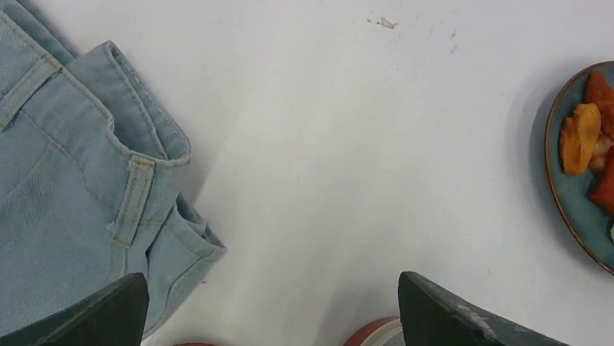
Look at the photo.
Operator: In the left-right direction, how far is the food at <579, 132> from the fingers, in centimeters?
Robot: right by 26.3
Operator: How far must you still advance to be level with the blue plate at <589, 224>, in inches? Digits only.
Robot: 6.1
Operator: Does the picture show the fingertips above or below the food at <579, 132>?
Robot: below
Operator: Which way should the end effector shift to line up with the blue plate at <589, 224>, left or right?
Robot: right
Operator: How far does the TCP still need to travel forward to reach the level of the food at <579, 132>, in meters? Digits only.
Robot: 0.213
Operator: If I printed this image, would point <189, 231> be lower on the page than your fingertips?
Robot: no
